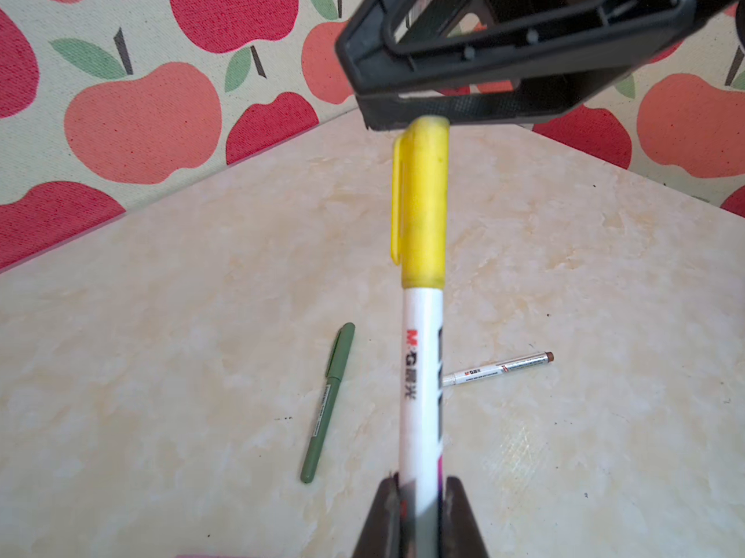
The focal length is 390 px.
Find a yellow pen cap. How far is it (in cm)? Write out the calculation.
Position in the image: (421, 147)
Opposite edges: (416, 287), (421, 117)
Size in pixels = sqrt((421 - 416)^2 + (287 - 117)^2) = 170 px
Physical size ≈ 3.8 cm
Depth = focal length * physical size / size in pixels = 390 * 3.8 / 170 = 8.7 cm
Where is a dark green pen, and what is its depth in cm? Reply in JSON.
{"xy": [336, 366], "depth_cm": 35.7}
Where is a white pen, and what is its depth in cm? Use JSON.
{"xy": [514, 364], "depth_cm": 36.9}
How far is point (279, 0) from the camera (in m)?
0.575
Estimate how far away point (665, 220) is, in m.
0.538
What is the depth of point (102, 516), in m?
0.280
